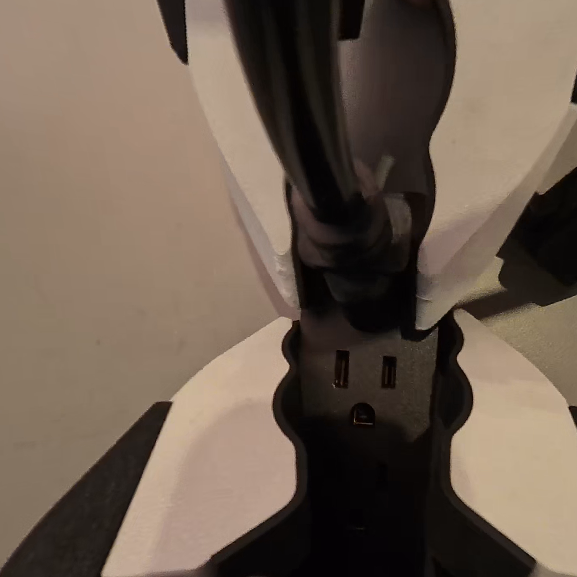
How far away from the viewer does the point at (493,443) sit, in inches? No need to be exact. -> 3 in
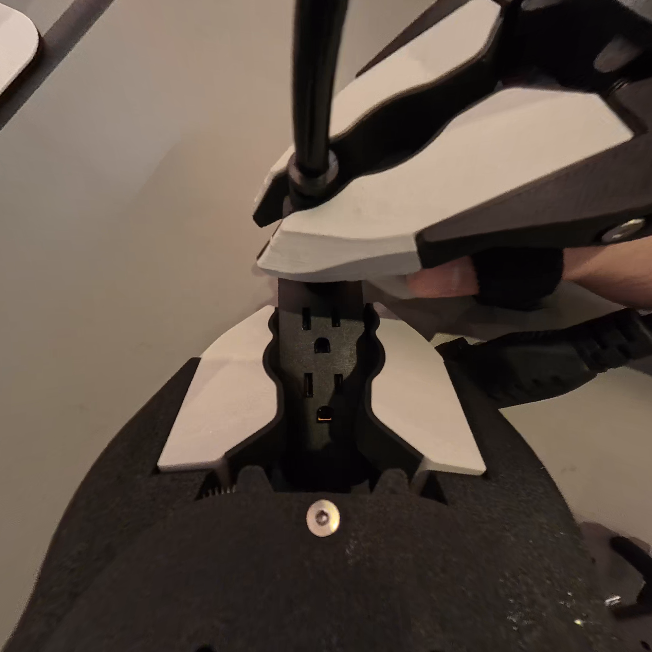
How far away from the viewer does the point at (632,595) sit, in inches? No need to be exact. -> 5 in
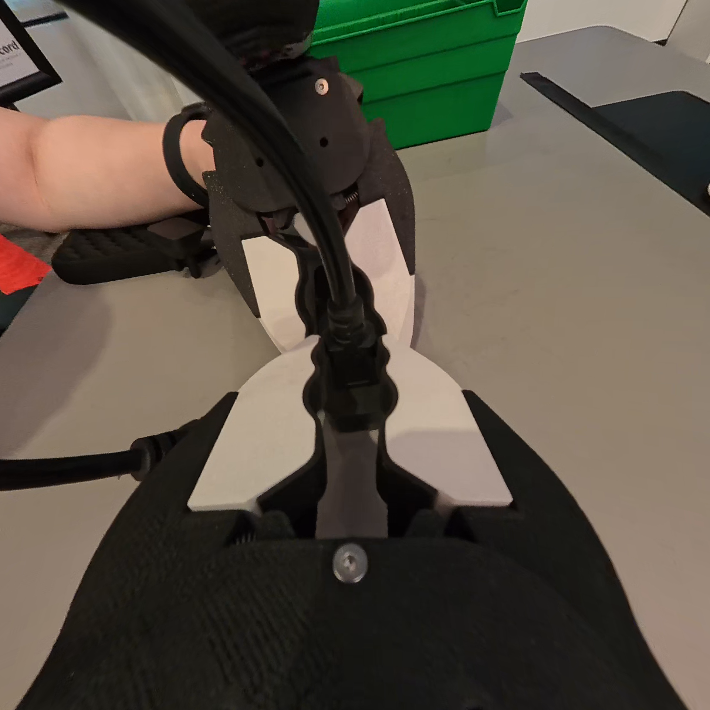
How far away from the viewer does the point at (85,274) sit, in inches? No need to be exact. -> 11 in
